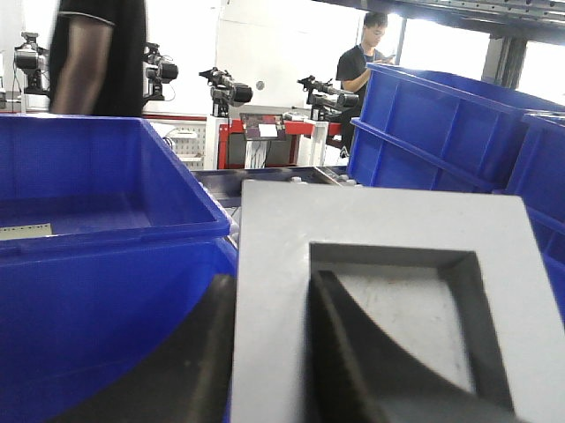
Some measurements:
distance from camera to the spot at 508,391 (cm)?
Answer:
11.6 cm
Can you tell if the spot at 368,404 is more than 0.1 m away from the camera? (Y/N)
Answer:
N
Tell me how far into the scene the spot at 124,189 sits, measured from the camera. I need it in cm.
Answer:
90.6 cm
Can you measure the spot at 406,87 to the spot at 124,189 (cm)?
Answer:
63.7 cm
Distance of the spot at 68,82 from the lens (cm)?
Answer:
106.8 cm
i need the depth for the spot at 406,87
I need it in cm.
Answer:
95.6 cm
